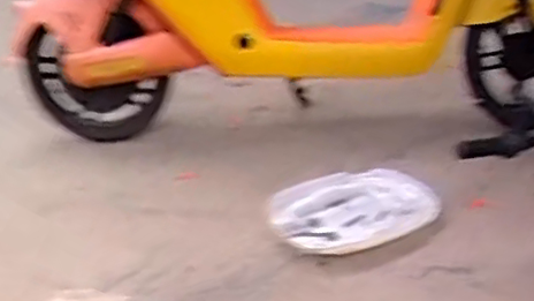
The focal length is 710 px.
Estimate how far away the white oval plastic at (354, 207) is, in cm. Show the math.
Edges: (273, 231), (433, 190)
Actual span ≈ 35.9 cm
Span in pixels = sqrt((433 - 273)^2 + (231 - 190)^2) = 165 px
Distance = focal length * actual span / span in pixels = 710 * 35.9 / 165 = 154.5 cm
